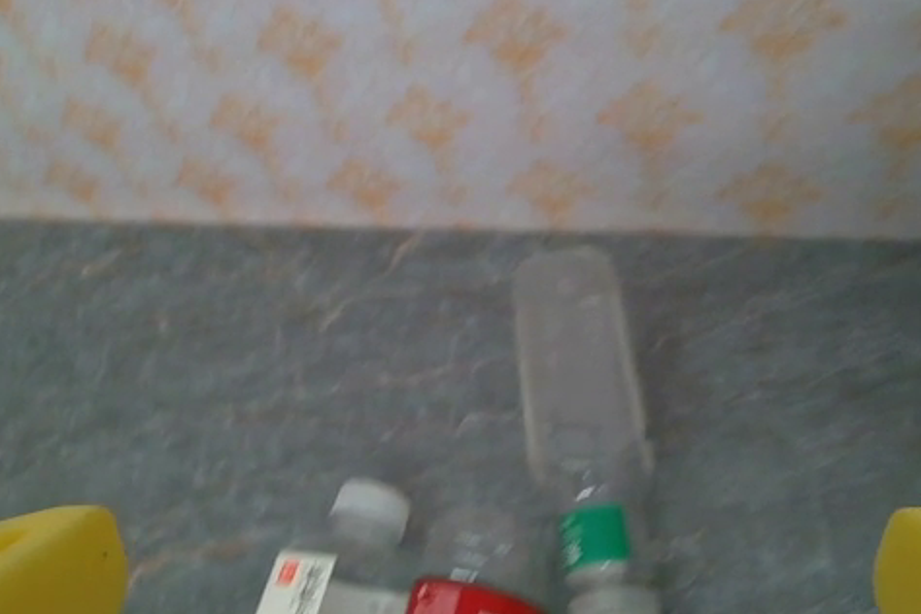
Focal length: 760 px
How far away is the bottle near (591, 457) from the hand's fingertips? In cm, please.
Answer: I'd put it at 28.7 centimeters.
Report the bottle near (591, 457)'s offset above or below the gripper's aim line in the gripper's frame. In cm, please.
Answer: You'd move 17.7 centimeters down.
